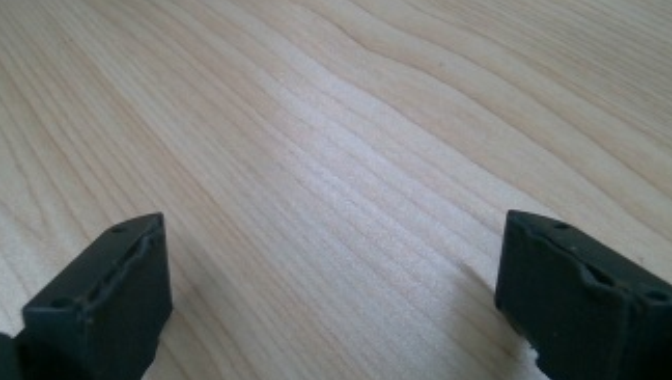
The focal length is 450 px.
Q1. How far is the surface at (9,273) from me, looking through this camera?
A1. 99 millimetres

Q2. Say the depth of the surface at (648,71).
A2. 150 millimetres

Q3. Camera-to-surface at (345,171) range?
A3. 122 millimetres

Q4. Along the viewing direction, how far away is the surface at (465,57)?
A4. 148 millimetres

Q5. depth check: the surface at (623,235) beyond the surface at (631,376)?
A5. yes

